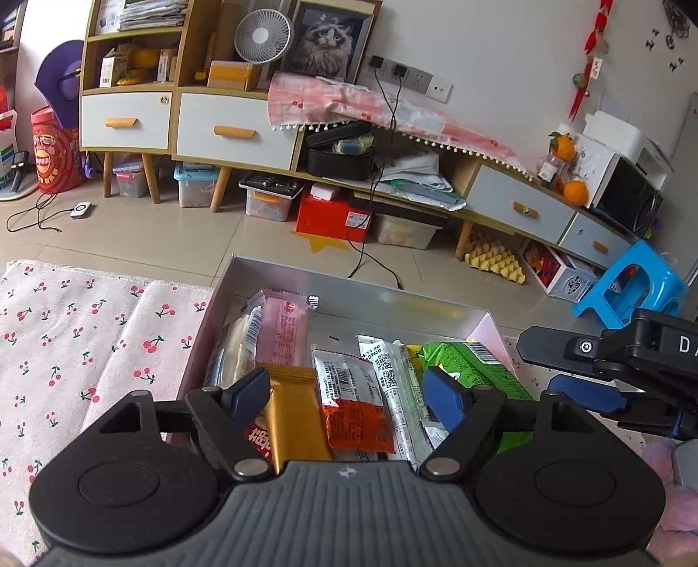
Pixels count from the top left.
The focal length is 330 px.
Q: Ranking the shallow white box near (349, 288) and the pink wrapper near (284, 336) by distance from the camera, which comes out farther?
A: shallow white box
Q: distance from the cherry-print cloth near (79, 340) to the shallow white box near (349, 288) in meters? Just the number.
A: 0.236
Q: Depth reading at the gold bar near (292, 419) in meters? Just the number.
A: 0.172
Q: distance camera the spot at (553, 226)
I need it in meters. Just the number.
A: 1.002
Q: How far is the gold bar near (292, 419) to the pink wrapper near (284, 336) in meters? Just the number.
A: 0.069
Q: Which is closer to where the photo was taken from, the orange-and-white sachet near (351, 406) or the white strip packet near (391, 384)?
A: orange-and-white sachet
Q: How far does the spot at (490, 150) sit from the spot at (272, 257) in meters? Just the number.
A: 0.732
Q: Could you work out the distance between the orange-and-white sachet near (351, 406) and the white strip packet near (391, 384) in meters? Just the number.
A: 0.041
